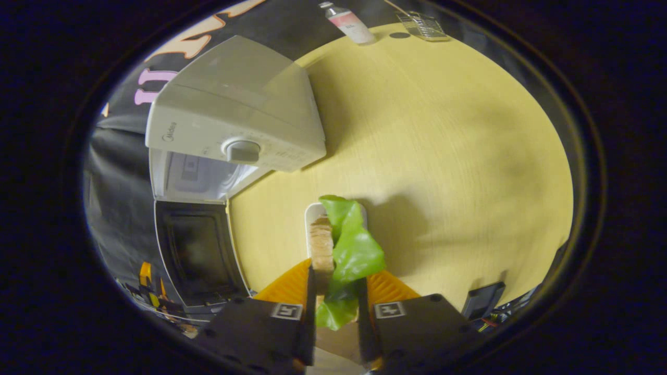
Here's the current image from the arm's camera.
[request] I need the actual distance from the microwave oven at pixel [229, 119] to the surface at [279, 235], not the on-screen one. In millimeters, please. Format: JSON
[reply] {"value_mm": 280}
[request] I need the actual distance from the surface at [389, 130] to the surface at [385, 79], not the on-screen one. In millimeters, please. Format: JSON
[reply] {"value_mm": 127}
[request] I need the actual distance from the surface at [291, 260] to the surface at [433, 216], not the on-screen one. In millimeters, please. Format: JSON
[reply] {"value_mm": 279}
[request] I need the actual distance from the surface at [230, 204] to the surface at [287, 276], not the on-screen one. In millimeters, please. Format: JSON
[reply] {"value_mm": 462}
